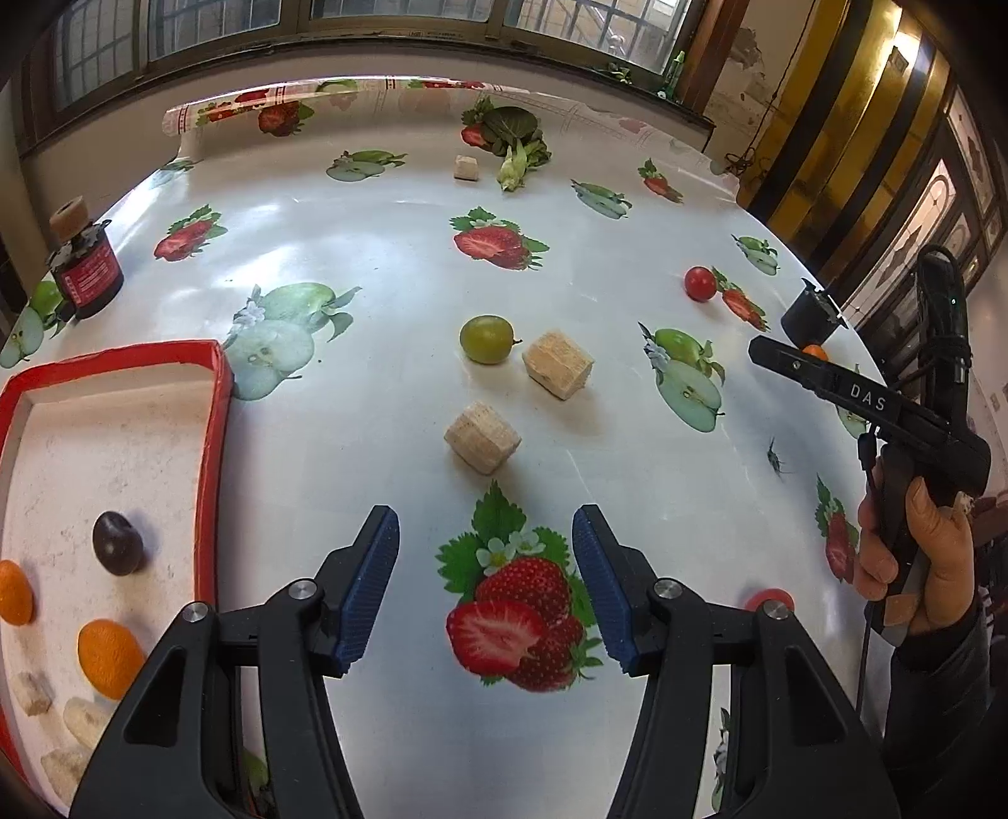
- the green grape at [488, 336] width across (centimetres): 2.7
